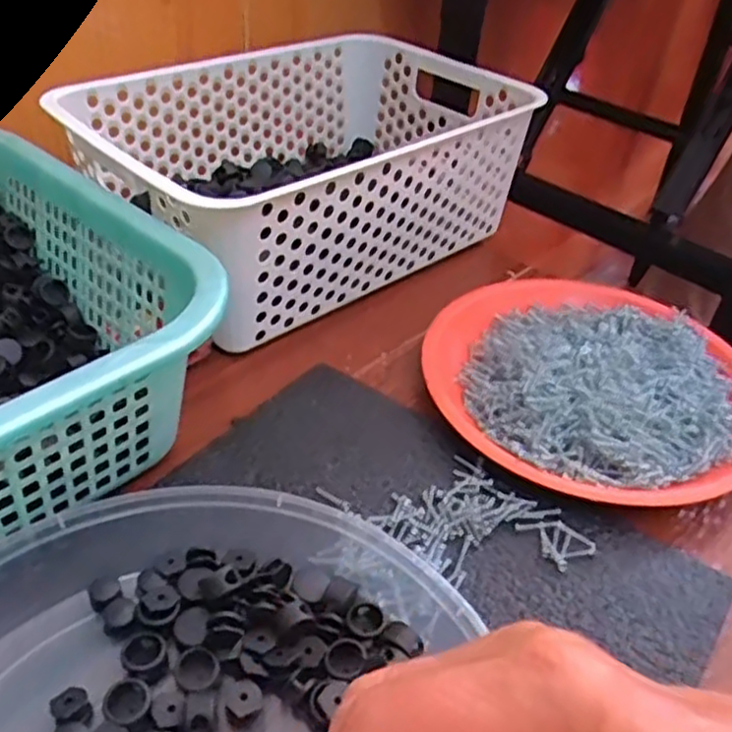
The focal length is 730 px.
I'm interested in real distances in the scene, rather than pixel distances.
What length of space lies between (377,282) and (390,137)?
19.7cm

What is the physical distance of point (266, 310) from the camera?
0.44m

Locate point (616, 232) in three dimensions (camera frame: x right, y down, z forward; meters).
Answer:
(0.231, -0.123, 0.671)

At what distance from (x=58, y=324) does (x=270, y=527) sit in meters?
0.18

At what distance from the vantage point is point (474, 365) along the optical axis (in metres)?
0.44

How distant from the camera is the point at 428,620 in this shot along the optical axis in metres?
0.31

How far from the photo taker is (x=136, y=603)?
0.984ft

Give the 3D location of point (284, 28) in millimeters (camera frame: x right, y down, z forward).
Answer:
(-72, -300, 646)

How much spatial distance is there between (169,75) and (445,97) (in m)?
0.21

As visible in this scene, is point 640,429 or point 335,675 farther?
point 640,429

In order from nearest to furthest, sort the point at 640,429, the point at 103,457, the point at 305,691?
the point at 305,691
the point at 103,457
the point at 640,429

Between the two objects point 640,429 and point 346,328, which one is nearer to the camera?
point 640,429

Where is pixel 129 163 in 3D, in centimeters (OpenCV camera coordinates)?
(-12.8, -11.0, 39.4)

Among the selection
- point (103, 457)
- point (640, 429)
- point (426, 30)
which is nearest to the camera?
point (103, 457)

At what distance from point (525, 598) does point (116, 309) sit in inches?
10.27

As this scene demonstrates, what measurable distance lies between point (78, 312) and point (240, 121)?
23.2 cm

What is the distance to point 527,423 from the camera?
381mm

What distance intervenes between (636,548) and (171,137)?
424 millimetres

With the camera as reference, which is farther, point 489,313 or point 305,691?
point 489,313

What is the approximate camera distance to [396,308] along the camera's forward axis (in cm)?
53.2

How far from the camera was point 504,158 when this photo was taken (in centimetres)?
52.6

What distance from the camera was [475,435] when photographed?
37.8 cm

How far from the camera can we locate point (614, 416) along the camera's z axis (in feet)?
1.24
